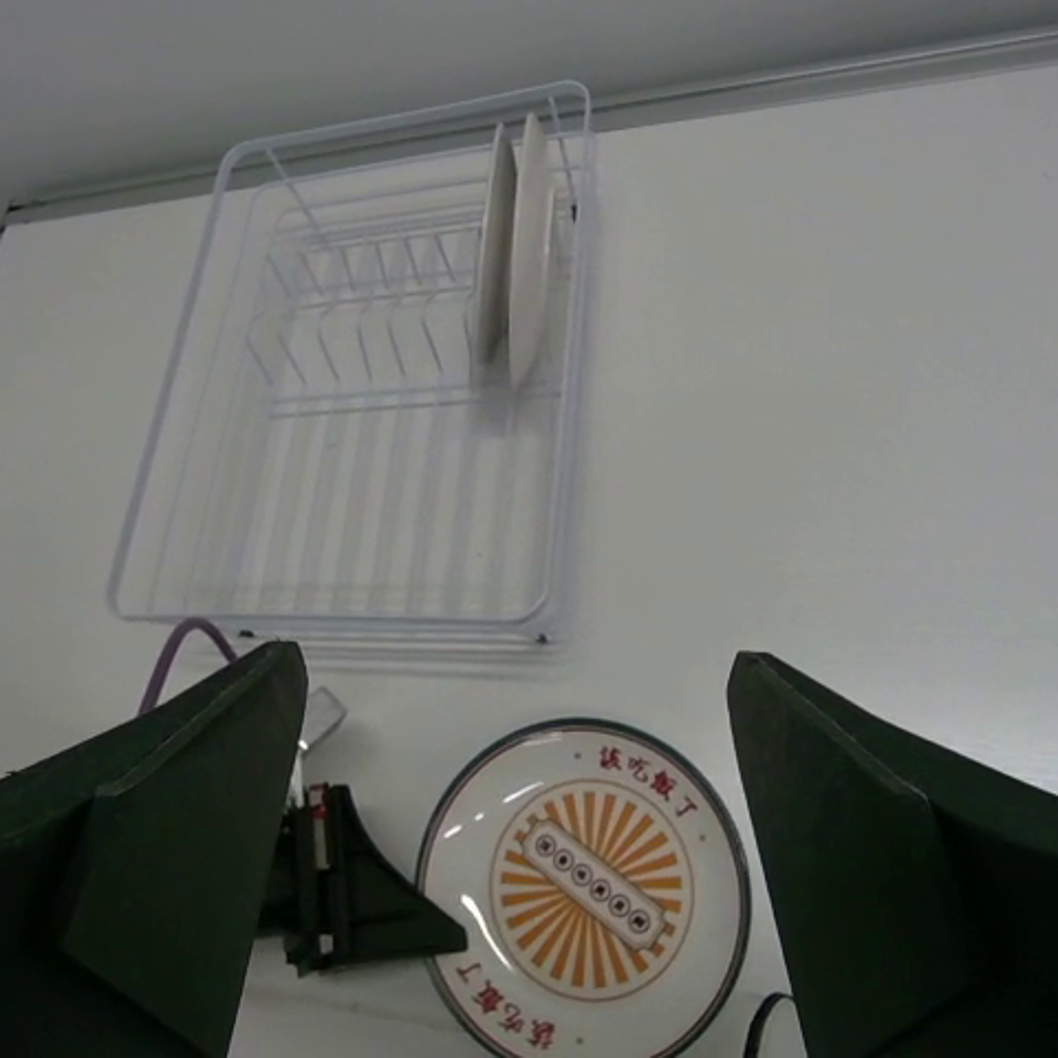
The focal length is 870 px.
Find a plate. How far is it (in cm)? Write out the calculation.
Pixel: (497, 230)
Opposite edges: (488, 363), (503, 125)
Span in the image = sqrt((503 - 488)**2 + (363 - 125)**2) = 238 px
Physical span ~ 14.8 cm
Distance from the camera = focal length * physical span / span in the image = 870 * 14.8 / 238 = 54.1 cm
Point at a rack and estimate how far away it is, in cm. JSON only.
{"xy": [349, 479], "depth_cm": 69.0}
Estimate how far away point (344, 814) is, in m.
0.512
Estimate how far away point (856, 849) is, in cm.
9.3
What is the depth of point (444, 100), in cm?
81.8
